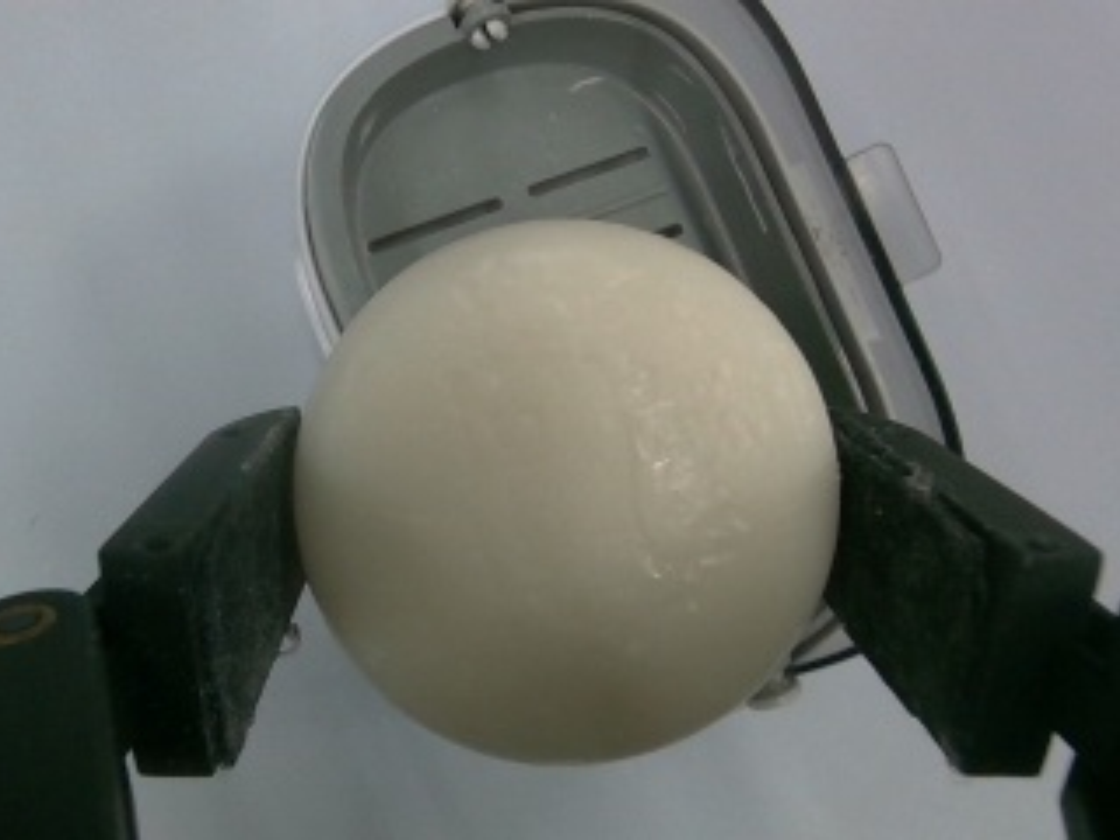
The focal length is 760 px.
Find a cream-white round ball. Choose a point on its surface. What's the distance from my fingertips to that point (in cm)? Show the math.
Where the fingertips would meet: at (555, 463), depth ≈ 11.2 cm
Cream-white round ball: at (565, 456), depth ≈ 7.8 cm
Ahead = object depth - fingertip depth = 7.8 - 11.2 = -3.4 cm
Right of the fingertips ≈ -0.2 cm
Down from the fingertips ≈ -0.3 cm
Distance = sqrt(ahead^2 + right^2 + down^2) = sqrt((-3.4)^2 + (-0.2)^2 + (-0.3)^2) = 3.4 cm
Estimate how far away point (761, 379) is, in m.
0.081
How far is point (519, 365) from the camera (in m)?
0.079
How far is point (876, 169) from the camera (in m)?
0.171
